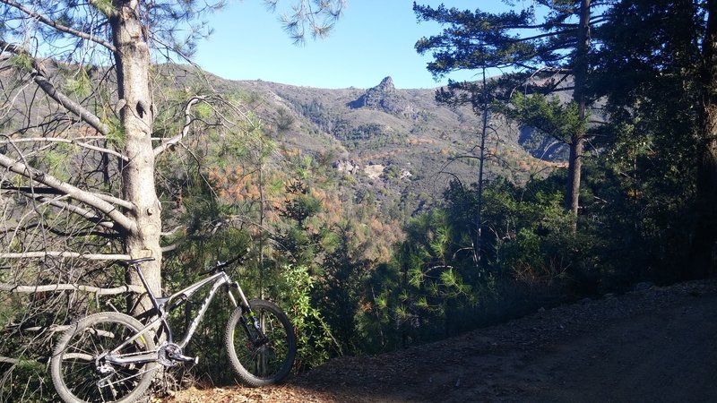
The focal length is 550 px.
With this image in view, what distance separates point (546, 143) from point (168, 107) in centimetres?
1775

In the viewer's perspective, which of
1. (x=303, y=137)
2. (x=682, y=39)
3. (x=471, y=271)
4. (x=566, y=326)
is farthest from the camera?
(x=303, y=137)

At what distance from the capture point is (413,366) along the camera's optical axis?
237 inches

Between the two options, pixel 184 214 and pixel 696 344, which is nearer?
pixel 696 344

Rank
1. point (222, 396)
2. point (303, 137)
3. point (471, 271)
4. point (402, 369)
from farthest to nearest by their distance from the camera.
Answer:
point (303, 137), point (471, 271), point (402, 369), point (222, 396)

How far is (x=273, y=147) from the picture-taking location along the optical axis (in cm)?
683

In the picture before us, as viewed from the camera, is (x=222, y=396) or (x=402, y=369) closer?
(x=222, y=396)

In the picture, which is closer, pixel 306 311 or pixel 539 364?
pixel 539 364

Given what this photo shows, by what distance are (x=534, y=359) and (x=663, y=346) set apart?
5.00 ft

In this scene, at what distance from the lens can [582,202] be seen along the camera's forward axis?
71.2ft

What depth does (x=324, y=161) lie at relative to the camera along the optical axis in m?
13.6

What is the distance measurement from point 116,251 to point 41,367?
1866mm

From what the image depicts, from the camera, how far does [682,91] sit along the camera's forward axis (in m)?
11.9

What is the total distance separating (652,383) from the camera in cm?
523

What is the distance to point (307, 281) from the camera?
520 inches

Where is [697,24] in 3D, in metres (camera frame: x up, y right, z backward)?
(3.74, 7.17, -11.68)

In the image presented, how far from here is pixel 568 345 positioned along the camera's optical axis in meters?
6.61

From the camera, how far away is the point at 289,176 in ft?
30.8

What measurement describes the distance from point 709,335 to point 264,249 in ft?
18.6

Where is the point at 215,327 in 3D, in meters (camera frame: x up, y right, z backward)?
(-1.75, -1.99, -7.68)

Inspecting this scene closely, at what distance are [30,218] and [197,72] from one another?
2601mm

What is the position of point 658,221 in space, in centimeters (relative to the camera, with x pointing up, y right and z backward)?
(-43, 639, -1177)

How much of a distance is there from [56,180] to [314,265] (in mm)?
12100
